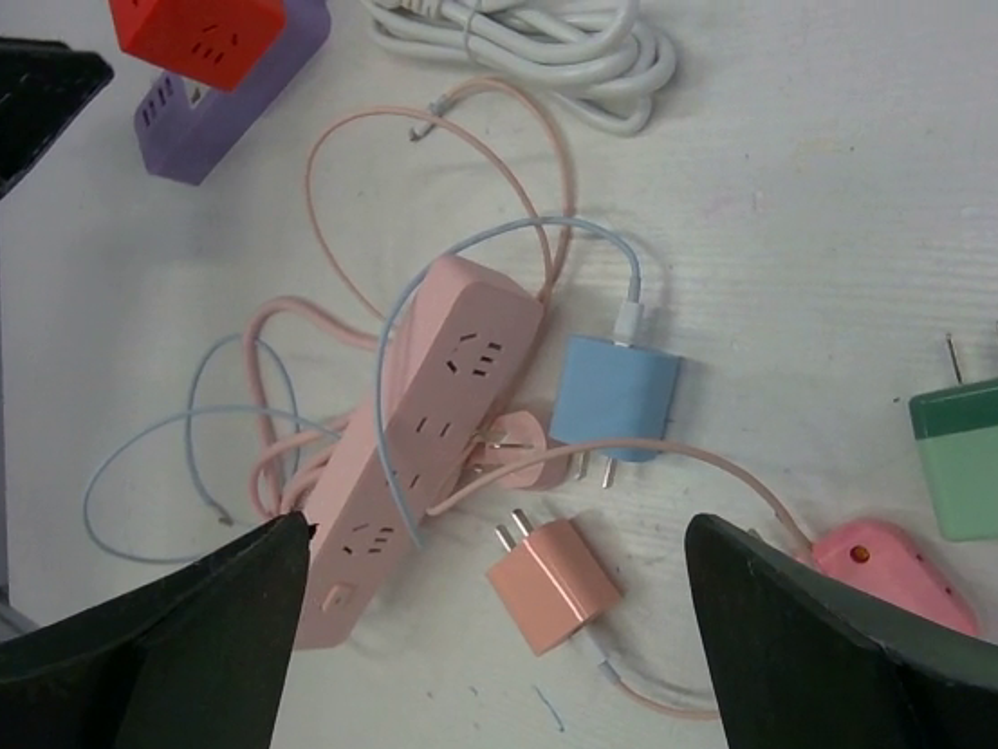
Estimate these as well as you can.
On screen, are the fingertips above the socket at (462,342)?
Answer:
no
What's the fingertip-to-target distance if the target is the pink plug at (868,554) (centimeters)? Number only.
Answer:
14.3
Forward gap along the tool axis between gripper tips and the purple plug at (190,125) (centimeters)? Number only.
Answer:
32.7
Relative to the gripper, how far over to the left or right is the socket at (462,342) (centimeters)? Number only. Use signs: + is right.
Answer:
-1.4
